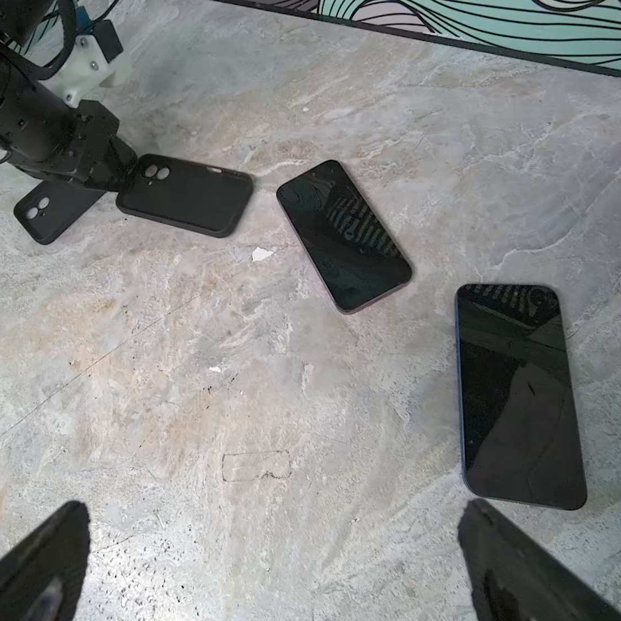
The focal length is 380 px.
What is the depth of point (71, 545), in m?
0.088
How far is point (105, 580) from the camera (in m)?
0.281
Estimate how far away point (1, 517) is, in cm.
31.6
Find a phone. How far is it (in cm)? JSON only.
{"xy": [361, 263], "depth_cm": 33.0}
